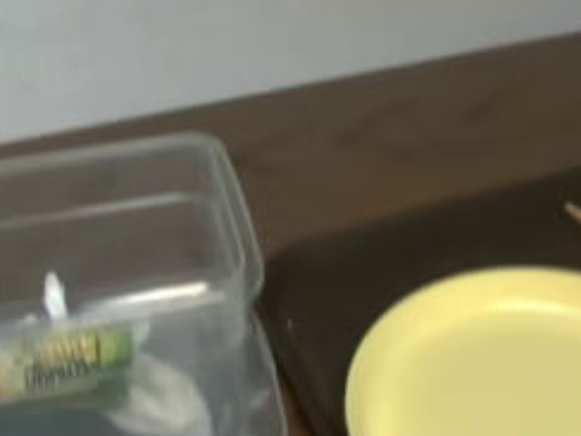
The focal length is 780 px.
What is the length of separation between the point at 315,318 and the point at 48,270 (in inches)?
5.69

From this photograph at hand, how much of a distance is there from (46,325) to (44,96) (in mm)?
294

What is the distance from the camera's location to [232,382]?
340mm

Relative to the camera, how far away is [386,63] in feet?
2.226

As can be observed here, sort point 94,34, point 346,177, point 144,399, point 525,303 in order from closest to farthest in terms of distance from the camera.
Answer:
point 144,399 < point 525,303 < point 346,177 < point 94,34

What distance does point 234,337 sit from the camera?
310 millimetres

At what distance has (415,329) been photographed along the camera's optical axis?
391 millimetres

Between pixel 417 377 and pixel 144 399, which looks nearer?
pixel 144 399

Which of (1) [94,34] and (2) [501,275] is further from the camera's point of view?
(1) [94,34]

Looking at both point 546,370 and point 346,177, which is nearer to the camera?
point 546,370

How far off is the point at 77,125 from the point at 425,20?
0.307 meters

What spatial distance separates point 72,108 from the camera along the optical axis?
0.607 m

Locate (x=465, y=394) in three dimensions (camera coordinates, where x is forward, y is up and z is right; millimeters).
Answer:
(368, -83, 83)

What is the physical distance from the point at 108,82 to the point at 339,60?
7.70 inches

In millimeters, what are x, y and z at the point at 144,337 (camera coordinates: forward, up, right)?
(312, -48, -59)

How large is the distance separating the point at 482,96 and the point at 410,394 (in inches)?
13.19

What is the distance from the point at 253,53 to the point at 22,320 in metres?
0.309

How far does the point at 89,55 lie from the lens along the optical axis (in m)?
0.590

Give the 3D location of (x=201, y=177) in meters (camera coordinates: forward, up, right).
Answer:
(0.384, 0.020, -0.044)

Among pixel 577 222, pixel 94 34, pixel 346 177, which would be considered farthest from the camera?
pixel 94 34

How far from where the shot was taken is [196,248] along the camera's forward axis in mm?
415

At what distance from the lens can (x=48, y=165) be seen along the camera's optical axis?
15.01 inches

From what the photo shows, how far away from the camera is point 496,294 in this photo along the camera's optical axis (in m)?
0.408
